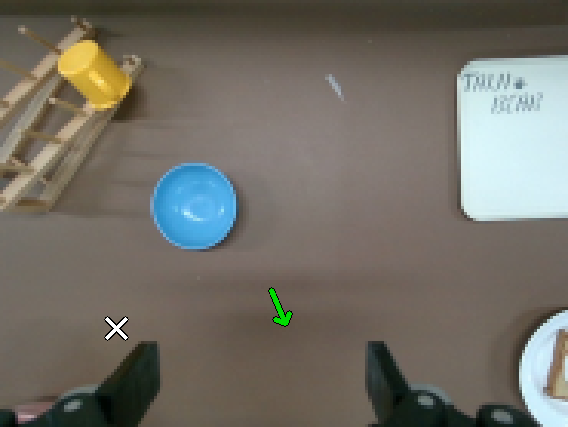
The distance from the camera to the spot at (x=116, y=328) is 60.5 centimetres.
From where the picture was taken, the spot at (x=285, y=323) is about 59.5 centimetres away.
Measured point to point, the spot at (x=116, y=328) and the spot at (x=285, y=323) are 29.4 centimetres apart.
